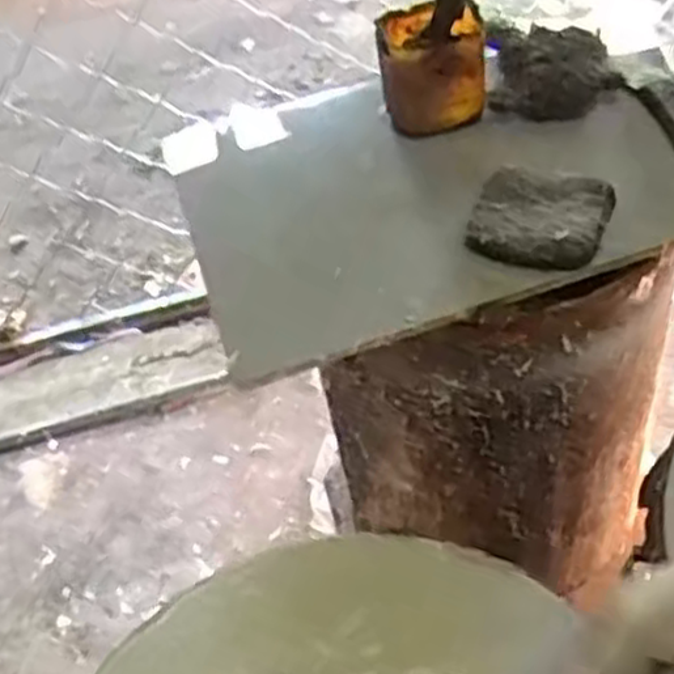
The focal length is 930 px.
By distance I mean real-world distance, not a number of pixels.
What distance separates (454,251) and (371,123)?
0.216 meters

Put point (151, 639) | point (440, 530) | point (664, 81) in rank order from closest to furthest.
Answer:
point (151, 639) → point (664, 81) → point (440, 530)

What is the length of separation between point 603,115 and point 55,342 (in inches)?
67.03

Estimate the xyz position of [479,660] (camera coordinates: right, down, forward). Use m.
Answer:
(0.094, 0.212, 0.604)

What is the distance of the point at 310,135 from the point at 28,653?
113.2 cm

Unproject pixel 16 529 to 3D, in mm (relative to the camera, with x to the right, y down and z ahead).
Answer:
(-603, 364, 1798)

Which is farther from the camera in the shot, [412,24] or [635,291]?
[412,24]

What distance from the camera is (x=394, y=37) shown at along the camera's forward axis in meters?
0.870

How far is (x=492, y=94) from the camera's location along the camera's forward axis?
88.4 cm

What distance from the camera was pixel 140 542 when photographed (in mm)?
1749

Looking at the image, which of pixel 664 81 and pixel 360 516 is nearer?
pixel 664 81

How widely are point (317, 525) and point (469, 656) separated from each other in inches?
39.34

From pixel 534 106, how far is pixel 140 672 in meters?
0.590

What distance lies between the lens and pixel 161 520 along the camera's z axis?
1.773 metres

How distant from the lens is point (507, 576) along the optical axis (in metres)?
0.647

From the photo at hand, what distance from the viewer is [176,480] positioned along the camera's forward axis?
1.813 meters

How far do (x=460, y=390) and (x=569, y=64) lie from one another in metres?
0.327

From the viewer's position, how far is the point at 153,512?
1.789 m

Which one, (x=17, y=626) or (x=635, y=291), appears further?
(x=17, y=626)

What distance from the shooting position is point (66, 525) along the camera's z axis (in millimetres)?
1803

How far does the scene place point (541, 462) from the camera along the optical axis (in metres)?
0.864

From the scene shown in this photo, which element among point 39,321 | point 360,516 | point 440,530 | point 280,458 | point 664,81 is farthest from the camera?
point 39,321

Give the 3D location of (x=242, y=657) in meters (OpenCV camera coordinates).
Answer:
(-0.064, 0.219, 0.640)
